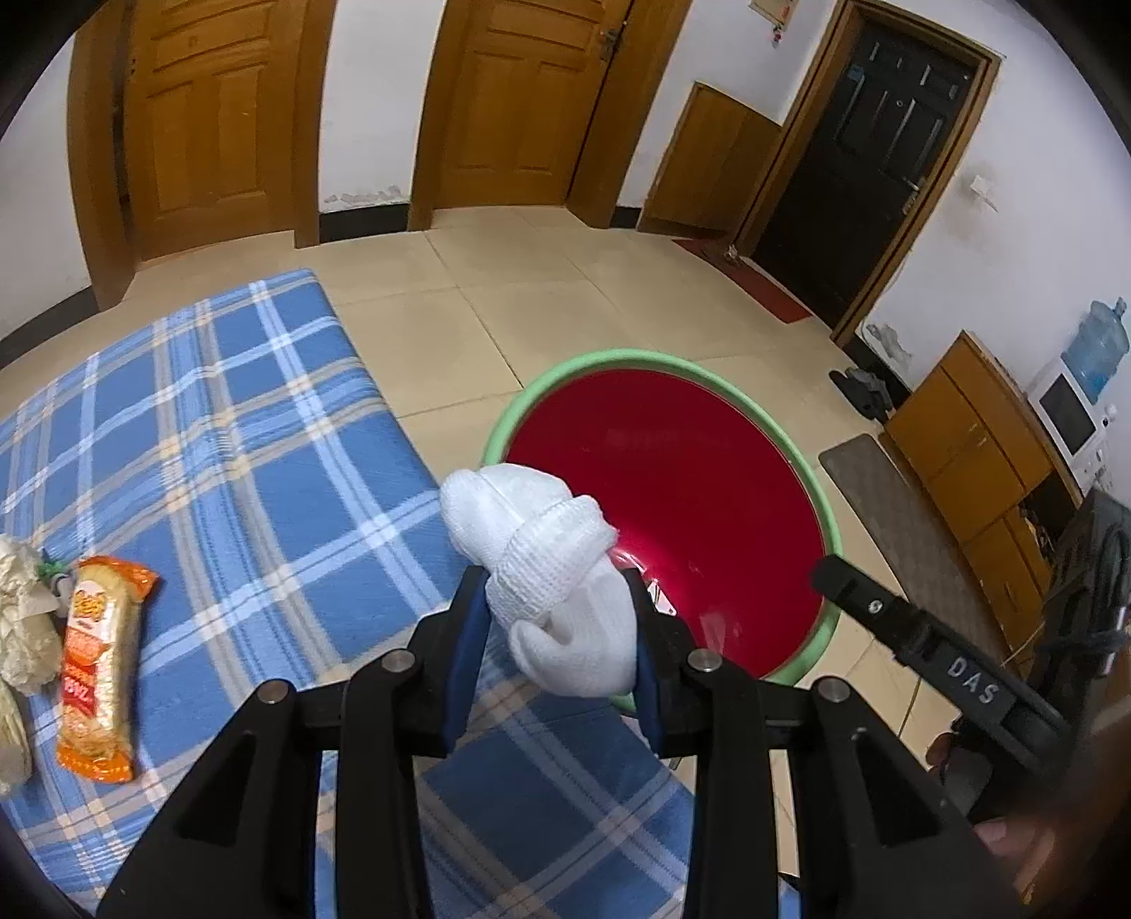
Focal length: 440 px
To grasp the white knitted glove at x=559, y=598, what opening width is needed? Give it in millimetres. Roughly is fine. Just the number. 36
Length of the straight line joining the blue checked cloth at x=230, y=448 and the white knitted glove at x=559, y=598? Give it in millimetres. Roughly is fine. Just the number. 184
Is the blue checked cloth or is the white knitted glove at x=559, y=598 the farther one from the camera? blue checked cloth
